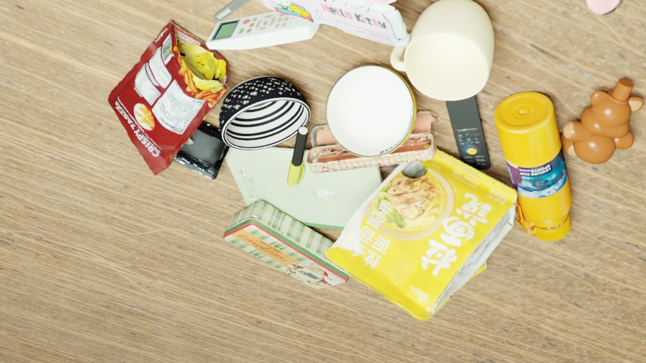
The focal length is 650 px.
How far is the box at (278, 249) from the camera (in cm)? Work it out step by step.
Edge pixels: (234, 215), (348, 278)
Real size across the view ~ 21.9 cm
Size in the image = sqrt((348 - 234)**2 + (278 - 215)**2) = 130 px
Depth = focal length * real size / size in the image = 650 * 21.9 / 130 = 109.5 cm
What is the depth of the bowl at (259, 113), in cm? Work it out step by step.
Edge pixels: (220, 113), (310, 113)
Real size across the view ~ 12.1 cm
Size in the image = 310 - 220 = 90 px
Depth = focal length * real size / size in the image = 650 * 12.1 / 90 = 87.4 cm
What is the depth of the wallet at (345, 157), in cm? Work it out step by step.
Edge pixels: (313, 172), (395, 164)
Real size across the view ~ 12.0 cm
Size in the image = sqrt((395 - 313)**2 + (172 - 164)**2) = 82 px
Depth = focal length * real size / size in the image = 650 * 12.0 / 82 = 95.1 cm
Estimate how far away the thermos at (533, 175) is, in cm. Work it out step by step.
Edge pixels: (519, 92), (550, 240)
Real size across the view ~ 20.8 cm
Size in the image = sqrt((550 - 519)**2 + (240 - 92)**2) = 151 px
Depth = focal length * real size / size in the image = 650 * 20.8 / 151 = 89.5 cm
